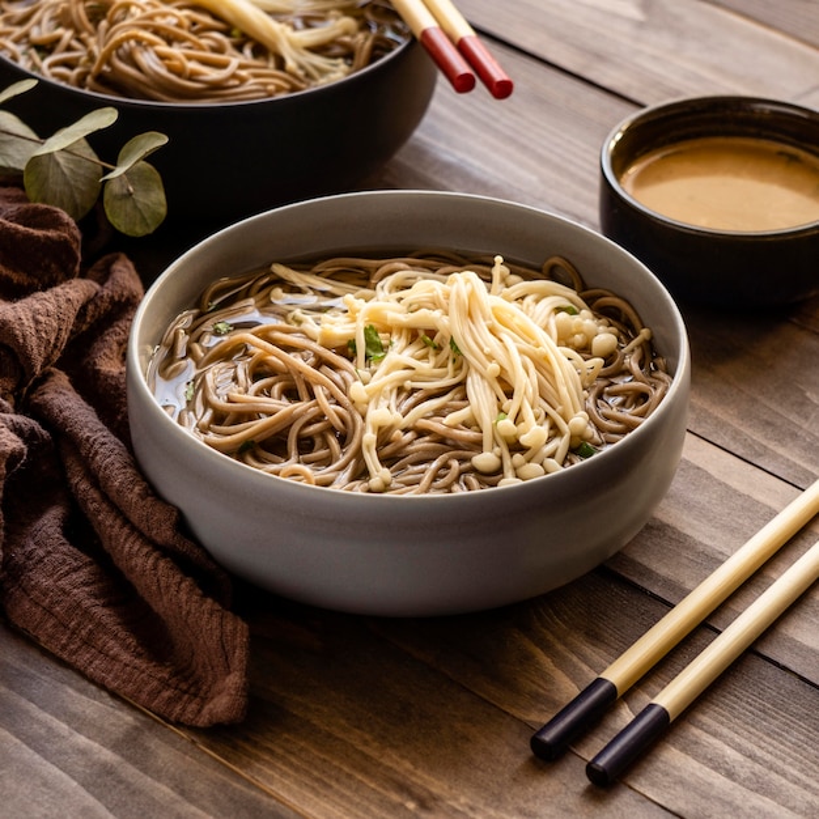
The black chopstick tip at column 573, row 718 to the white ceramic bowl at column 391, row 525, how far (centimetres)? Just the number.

7.6

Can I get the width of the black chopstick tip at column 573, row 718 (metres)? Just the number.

0.008

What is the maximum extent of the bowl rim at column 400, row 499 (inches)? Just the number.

6.5

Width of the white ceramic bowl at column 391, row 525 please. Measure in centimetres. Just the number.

16.1

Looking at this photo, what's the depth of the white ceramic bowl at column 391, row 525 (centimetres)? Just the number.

54.6

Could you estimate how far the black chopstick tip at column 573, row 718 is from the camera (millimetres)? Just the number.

553

